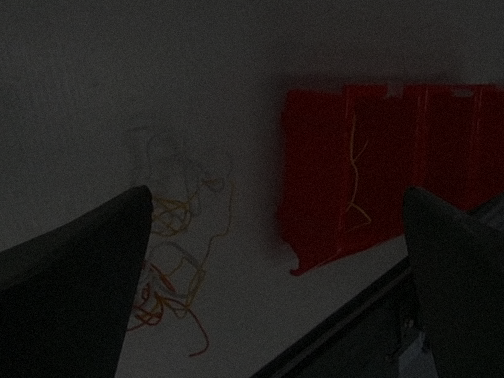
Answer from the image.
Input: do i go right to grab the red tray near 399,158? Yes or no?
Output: Yes
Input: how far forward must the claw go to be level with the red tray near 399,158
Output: 20.9 centimetres
